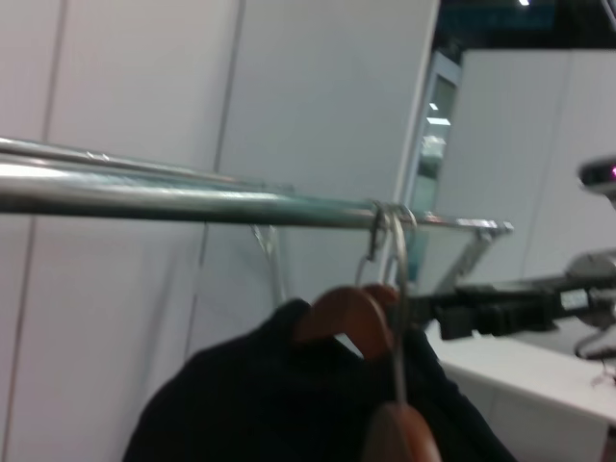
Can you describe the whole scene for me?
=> A shiny metal rail runs across the view, with brown wooden hangers hooked near its right end and a black garment hanging below. Behind it are tall, pale wall panels. On the right there is a white surface and some dark mechanical equipment, and the image is a little blurry.
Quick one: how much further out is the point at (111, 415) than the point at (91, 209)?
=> From the viewpoint, the point at (111, 415) is farther than the point at (91, 209) by approximately 0.91 m.
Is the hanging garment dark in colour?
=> Yes, it looks black.
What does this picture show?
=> It shows a metal clothes rail with wooden hangers and a dark garment, in a room with pale panelled walls.
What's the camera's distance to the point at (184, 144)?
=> Relative to the camera, the point at (184, 144) sits at a depth of 1.20 m.
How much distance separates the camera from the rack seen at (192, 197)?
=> The range from the camera to the rack seen at (192, 197) is 0.35 m.
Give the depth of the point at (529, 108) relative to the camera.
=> In camera coordinates, the point at (529, 108) has a depth of 2.32 m.
